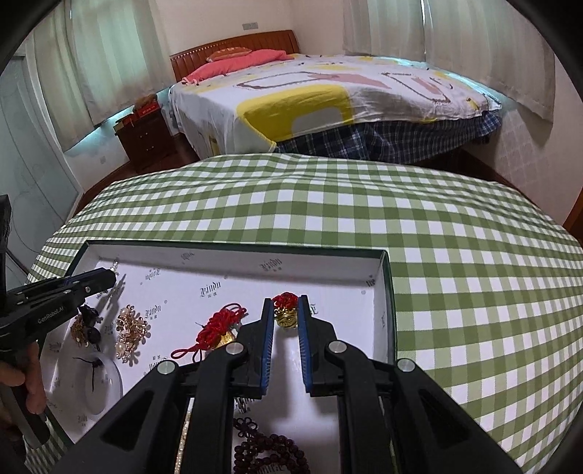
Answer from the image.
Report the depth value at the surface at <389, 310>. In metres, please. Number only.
0.109

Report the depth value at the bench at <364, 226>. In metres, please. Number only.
0.187

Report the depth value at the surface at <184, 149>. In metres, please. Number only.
1.742

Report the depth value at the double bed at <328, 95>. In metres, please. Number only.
0.328

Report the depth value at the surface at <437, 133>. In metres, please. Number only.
0.516

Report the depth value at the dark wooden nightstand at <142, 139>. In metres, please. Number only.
1.486

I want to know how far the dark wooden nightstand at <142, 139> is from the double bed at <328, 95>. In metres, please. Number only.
1.886

